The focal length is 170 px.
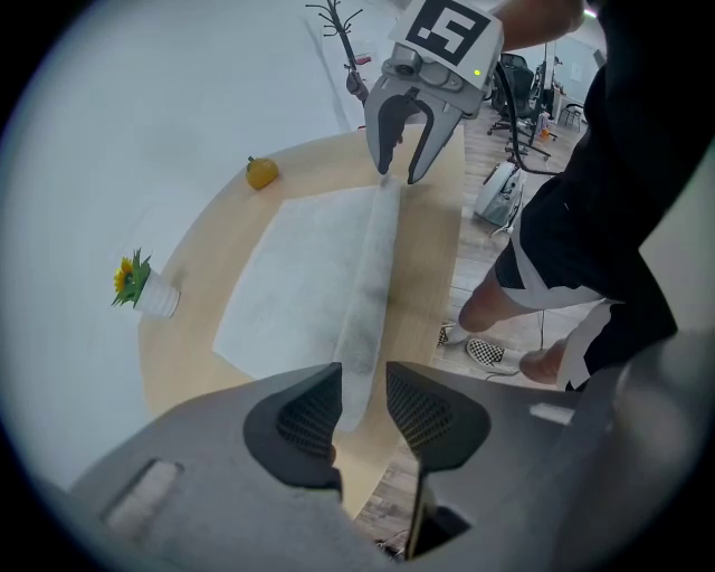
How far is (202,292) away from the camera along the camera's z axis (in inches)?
10.82

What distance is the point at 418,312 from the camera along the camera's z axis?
0.501ft

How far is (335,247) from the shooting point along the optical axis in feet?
0.707

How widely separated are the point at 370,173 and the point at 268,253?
230 millimetres

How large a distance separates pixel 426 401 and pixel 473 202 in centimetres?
147.9

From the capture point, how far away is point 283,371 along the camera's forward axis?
159 mm

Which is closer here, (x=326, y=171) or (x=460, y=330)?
(x=326, y=171)

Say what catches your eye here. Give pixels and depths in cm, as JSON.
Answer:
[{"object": "roll", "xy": [371, 291], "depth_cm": 17.5}]

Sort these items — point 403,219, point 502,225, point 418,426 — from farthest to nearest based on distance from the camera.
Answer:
point 502,225, point 403,219, point 418,426

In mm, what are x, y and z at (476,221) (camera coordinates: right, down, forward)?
(816, -427, 1008)

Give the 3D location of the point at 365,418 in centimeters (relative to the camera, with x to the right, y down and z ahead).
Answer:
(0.5, 11.8, 12.2)

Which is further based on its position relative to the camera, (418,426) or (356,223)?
(356,223)

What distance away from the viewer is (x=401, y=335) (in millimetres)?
148

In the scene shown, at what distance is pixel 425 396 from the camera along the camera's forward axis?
0.066 meters

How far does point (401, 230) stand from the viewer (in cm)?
20.1

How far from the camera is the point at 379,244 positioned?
0.199 meters

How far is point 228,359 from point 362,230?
0.255 meters

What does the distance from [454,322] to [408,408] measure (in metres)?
0.872
